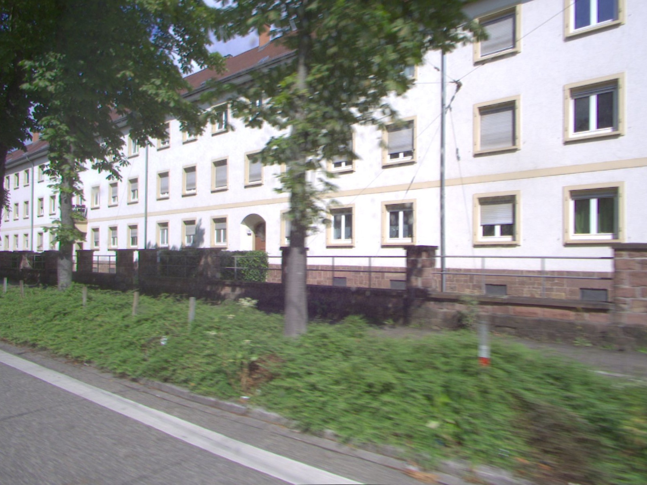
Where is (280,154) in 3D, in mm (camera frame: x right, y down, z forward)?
(-540, -1065, 5043)

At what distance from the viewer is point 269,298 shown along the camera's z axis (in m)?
10.7

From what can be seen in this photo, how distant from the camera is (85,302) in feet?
24.5

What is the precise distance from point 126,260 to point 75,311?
8.98 meters

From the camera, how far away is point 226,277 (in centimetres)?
1425

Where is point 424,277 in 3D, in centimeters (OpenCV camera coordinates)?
(208, 70, 805)

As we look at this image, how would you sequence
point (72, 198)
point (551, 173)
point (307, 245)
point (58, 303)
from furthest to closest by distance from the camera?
point (551, 173) → point (72, 198) → point (58, 303) → point (307, 245)

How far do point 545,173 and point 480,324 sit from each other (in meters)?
7.14

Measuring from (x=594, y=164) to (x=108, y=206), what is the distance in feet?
97.7

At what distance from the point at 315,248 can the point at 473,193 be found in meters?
7.11

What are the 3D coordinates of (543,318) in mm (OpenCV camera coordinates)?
(3791, 1262, 6664)

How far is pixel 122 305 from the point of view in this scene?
773cm

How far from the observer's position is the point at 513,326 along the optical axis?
6.89 metres

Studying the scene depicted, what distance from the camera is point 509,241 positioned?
12.5m

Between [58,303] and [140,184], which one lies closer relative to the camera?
[58,303]

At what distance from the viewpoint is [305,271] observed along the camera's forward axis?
4910 millimetres

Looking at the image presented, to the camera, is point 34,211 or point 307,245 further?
point 34,211

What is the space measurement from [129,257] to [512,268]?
14.1 meters

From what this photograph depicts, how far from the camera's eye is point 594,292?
11254mm

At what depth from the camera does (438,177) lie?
14225mm

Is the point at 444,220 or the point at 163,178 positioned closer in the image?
the point at 444,220

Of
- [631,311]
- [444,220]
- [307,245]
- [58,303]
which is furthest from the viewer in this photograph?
[444,220]

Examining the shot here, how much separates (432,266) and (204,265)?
7448 mm
